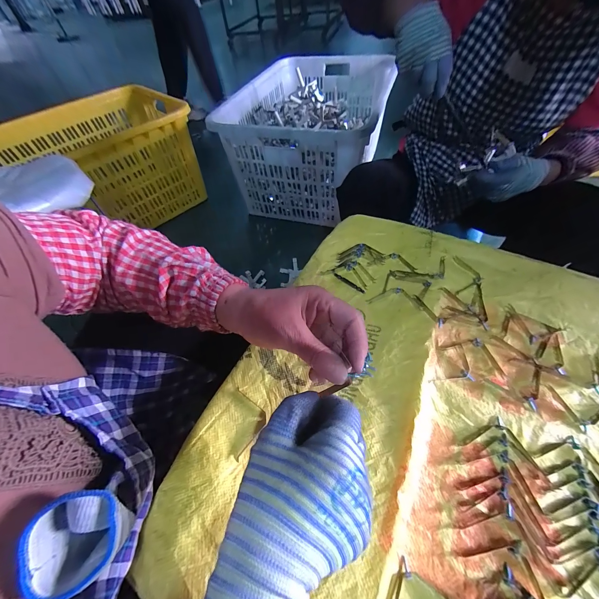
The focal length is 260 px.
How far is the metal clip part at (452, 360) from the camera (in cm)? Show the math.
Edge pixels: (434, 365), (469, 365)
Physical size: about 4.5 cm
Size in pixels = 469 - 434 = 35 px
Depth = focal length * physical size / size in pixels = 260 * 4.5 / 35 = 33.4 cm
